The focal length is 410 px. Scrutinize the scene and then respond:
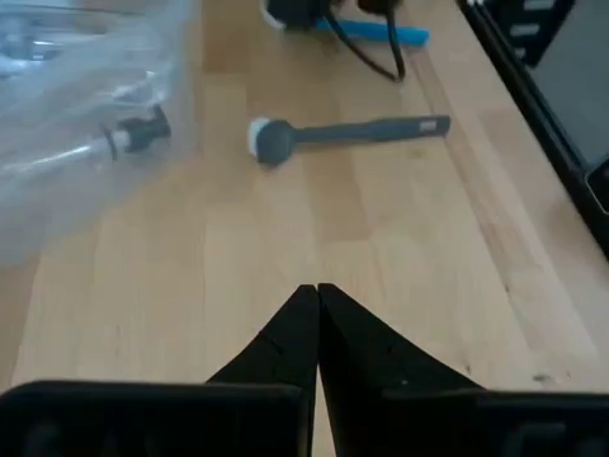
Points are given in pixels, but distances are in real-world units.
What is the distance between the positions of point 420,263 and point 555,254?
0.382ft

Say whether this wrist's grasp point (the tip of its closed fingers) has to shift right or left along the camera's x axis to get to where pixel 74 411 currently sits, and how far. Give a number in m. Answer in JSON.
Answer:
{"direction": "left", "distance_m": 0.020}

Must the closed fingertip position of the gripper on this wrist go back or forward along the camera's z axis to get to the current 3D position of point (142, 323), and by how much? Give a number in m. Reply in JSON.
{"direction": "forward", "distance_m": 0.199}

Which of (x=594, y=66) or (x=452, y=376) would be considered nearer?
(x=452, y=376)

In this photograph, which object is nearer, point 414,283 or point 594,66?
point 414,283

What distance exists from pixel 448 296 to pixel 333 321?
279 mm

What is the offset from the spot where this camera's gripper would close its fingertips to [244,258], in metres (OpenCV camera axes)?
(-0.052, 0.005, 0.235)

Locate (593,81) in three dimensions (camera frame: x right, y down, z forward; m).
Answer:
(1.169, -0.596, 1.770)

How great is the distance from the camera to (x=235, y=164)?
39.8 centimetres

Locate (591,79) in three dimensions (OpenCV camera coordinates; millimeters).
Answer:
(1171, -610, 1780)

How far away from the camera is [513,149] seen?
428 mm

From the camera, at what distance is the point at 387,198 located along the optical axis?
1.266 ft

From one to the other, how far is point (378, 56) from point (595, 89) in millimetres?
1686

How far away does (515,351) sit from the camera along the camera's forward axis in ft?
1.04

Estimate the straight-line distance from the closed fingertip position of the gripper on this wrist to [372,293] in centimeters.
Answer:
23.3

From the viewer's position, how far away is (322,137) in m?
0.40

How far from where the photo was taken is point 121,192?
0.37 meters

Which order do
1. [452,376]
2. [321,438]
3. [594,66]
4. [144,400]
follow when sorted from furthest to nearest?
[594,66] → [321,438] → [452,376] → [144,400]

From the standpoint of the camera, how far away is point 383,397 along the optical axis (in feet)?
0.18

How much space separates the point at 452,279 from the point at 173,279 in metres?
0.23

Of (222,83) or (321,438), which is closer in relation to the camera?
(321,438)

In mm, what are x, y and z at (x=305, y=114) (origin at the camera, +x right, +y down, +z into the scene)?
(0, -121, 440)

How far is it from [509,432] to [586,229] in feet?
1.36

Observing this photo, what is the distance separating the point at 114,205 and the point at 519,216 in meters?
0.37

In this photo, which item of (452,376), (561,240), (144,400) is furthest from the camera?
(561,240)

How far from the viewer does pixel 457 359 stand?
12.18 inches

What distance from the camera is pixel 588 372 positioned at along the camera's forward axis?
1.022 feet
